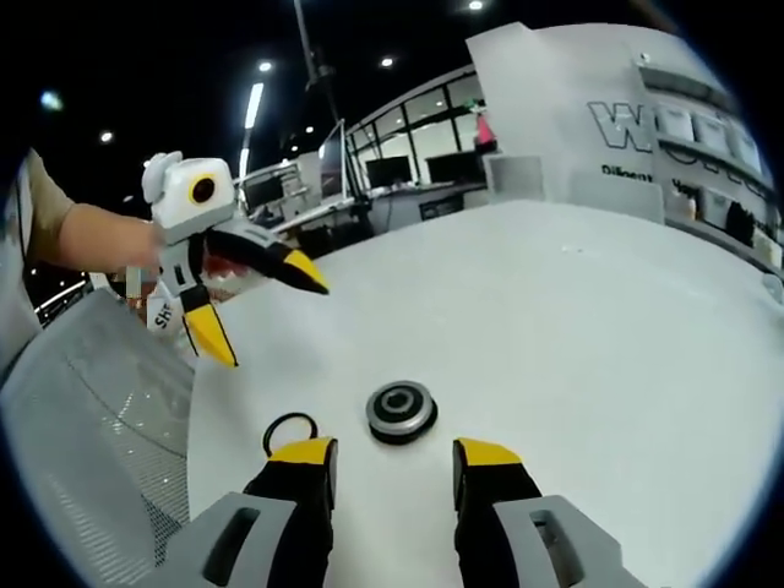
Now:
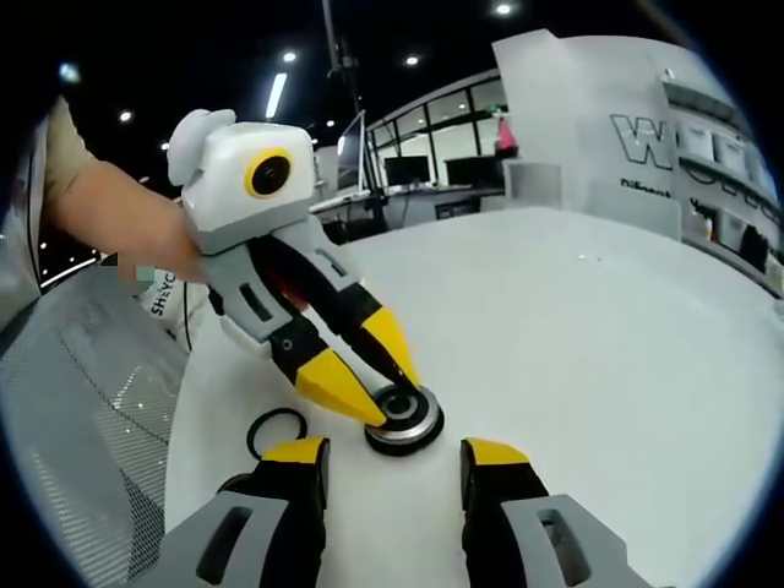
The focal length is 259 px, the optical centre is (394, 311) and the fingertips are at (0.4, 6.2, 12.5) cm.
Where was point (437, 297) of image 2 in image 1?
[425, 298]
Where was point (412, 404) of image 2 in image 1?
[408, 399]
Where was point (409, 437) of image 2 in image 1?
[407, 427]
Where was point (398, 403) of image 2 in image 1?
[396, 398]
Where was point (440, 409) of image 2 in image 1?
[433, 402]
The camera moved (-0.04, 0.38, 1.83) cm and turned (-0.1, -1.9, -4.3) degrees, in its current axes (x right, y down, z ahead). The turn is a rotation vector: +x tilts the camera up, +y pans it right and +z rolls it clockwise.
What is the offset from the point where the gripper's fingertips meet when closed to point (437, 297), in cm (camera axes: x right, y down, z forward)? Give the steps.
Match in image 1: (425, 298)
Lens distortion: small
With the camera's turn undone = (425, 298) rotated by (0.1, 1.9, 4.3) degrees = (435, 300)
Disparity in y = 300 - 297 = 3 px, too small to triangulate
Depth by eye ~ 28.5 cm
Right of the camera = (x - centre x) * depth / focal length = (437 - 394) * 28.5 / 259 = 4.7 cm
Down from the camera = (y - centre y) * depth / focal length = (297 - 311) * 28.5 / 259 = -1.5 cm
From the fingertips = (right, down, depth) - fingertips = (4.7, -1.5, 28.5) - (0.4, 6.2, 12.5) = (4.3, -7.7, 16.0) cm
Between the fingers? no
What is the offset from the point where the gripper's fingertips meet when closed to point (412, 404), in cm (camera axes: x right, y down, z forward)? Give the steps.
Match in image 1: (408, 399)
Lens distortion: small
With the camera's turn undone = (408, 399) rotated by (0.1, 1.9, 4.3) degrees = (410, 400)
Disparity in y = 400 - 404 = -4 px, too small to triangulate
Depth by eye ~ 13.1 cm
Right of the camera ~ 0.9 cm
Down from the camera ~ 5.0 cm
From the fingertips = (right, down, depth) - fingertips = (0.9, 5.0, 13.1) - (0.4, 6.2, 12.5) = (0.5, -1.2, 0.6) cm
Between the fingers? maybe
